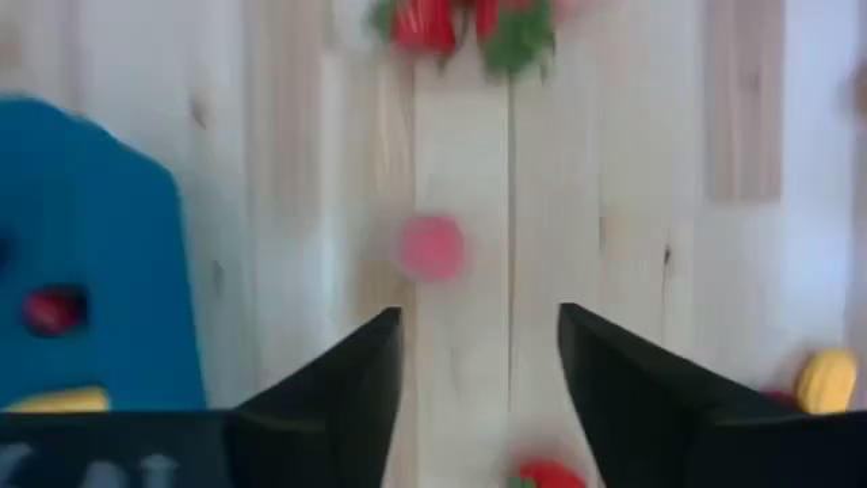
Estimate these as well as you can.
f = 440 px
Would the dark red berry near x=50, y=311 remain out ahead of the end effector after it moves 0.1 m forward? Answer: No.
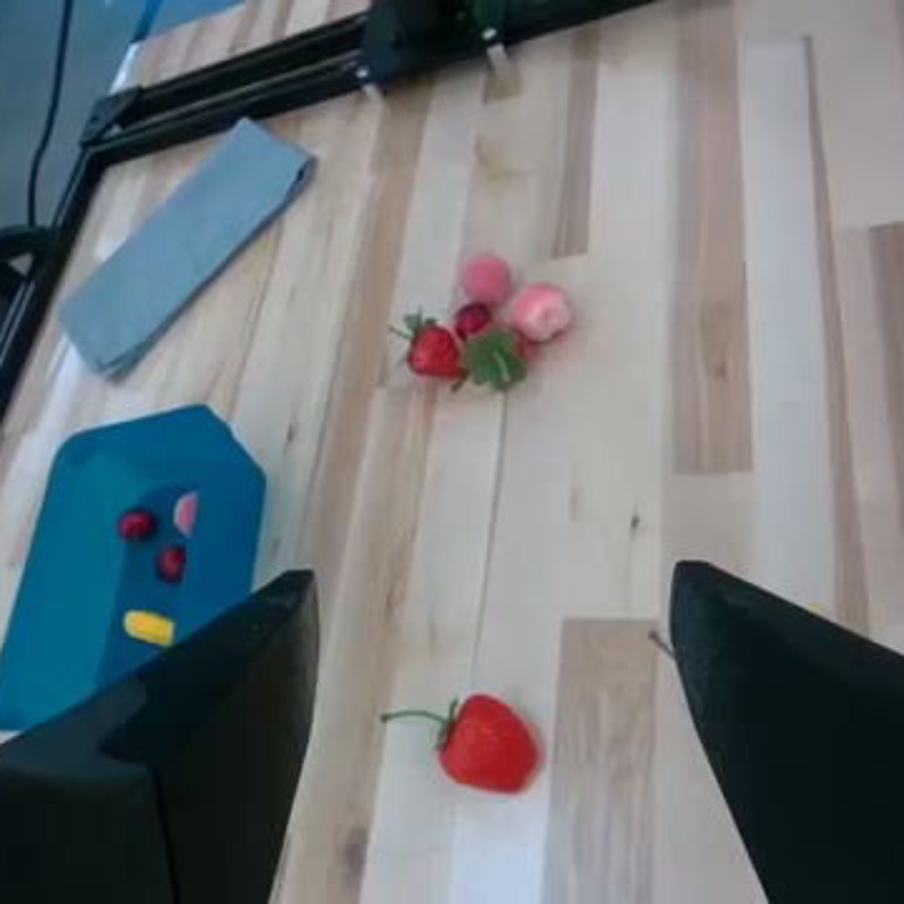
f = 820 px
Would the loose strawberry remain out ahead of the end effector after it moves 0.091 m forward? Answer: Yes.
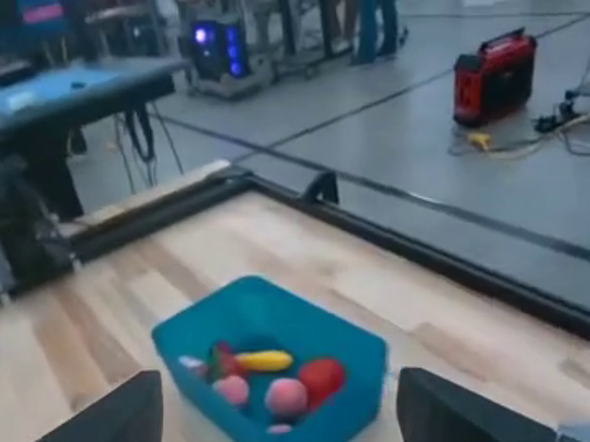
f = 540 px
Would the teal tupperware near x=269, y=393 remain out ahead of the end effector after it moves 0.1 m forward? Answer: Yes.
